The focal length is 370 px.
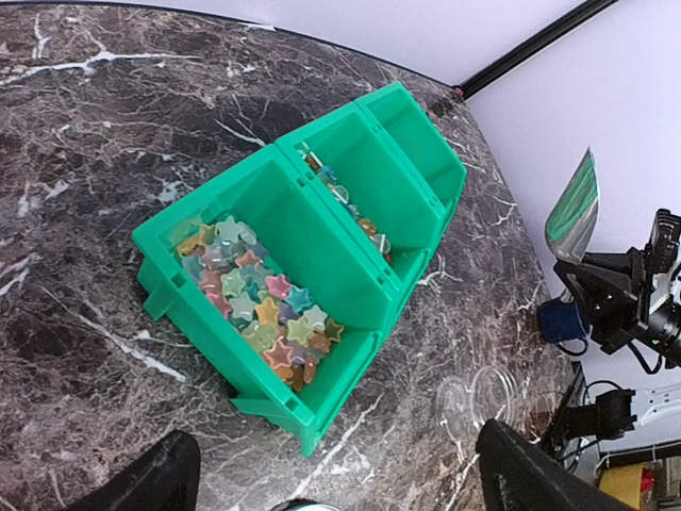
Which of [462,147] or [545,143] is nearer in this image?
[462,147]

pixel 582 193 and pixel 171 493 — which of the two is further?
pixel 582 193

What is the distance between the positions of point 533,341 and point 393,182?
434mm

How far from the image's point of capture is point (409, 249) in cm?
37.7

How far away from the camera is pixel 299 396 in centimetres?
26.1

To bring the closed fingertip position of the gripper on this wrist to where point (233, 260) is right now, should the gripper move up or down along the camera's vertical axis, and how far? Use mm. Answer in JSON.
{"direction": "up", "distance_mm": 52}

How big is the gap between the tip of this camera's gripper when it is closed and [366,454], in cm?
23.7

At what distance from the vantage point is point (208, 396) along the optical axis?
23.4 centimetres

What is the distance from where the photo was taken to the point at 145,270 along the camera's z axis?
0.214 meters

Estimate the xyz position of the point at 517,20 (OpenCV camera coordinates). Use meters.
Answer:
(0.389, -0.494, 0.585)

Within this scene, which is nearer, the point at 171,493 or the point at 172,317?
the point at 171,493

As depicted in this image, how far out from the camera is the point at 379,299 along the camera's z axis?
0.869 feet

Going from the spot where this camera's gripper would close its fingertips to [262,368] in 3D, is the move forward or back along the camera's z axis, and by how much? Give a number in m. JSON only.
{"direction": "forward", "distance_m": 0.092}

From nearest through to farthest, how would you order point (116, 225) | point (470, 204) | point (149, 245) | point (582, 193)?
point (149, 245), point (116, 225), point (582, 193), point (470, 204)

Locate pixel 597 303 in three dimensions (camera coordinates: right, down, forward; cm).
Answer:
(26.6, 4.7, 29.7)

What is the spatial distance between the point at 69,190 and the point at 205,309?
15.3cm

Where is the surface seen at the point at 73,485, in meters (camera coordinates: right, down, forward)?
(-0.159, 0.141, 0.155)

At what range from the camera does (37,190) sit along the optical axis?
20.0cm

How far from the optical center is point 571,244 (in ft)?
0.905

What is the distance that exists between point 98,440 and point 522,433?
0.544m

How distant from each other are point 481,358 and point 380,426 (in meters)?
0.207

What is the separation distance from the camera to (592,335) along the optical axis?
0.299 metres

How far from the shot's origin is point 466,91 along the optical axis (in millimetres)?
813

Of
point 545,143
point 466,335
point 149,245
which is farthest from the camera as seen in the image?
point 545,143

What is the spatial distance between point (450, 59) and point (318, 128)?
0.583 meters

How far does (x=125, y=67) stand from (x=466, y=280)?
1.587 feet

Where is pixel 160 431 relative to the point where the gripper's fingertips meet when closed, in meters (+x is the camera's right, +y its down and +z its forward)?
(-0.116, 0.061, 0.112)
